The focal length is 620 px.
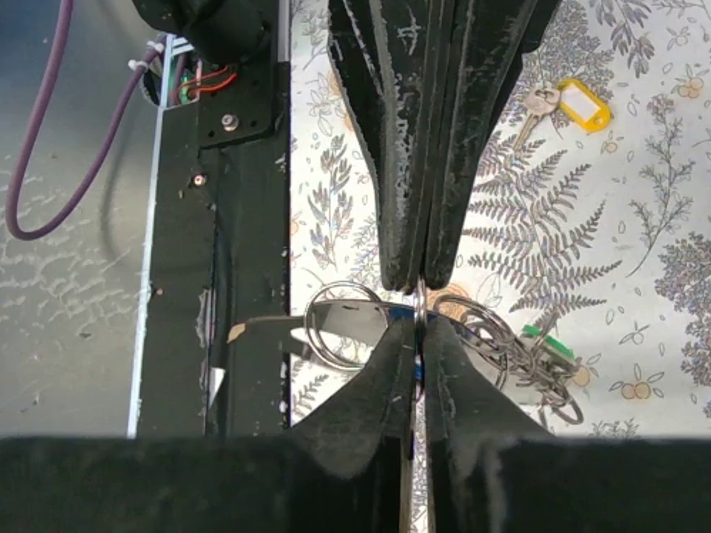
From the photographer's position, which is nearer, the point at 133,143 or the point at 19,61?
the point at 133,143

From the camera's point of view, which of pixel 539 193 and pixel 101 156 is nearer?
pixel 539 193

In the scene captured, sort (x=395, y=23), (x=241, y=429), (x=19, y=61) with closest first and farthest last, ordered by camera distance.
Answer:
(x=395, y=23) < (x=241, y=429) < (x=19, y=61)

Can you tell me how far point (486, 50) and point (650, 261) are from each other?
11.92 inches

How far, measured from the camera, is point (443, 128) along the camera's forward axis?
12.2 cm

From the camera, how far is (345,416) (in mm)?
88

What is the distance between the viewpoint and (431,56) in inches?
4.63

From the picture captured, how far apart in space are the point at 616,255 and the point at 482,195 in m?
0.10

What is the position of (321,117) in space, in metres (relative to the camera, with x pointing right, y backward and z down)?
(-0.026, -0.502, -0.120)

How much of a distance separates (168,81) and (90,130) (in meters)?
0.09

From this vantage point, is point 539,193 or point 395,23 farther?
point 539,193

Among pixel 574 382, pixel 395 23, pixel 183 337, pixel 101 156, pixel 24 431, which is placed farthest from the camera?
pixel 101 156

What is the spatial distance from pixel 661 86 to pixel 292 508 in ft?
1.46

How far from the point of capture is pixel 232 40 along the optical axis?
20.26 inches

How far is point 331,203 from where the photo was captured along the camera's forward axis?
1.553 ft

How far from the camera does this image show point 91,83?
61.8cm

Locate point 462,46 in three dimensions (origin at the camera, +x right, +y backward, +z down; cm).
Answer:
(2.1, -11.7, -4.3)

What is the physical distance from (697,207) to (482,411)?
34.8 centimetres

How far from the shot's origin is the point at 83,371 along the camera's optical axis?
51.1cm

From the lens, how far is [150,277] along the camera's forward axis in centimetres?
51.4

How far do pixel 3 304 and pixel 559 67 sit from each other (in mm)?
504

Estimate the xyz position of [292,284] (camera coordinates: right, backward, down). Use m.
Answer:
(-0.045, -0.464, 0.013)

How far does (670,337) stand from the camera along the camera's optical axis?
352 mm
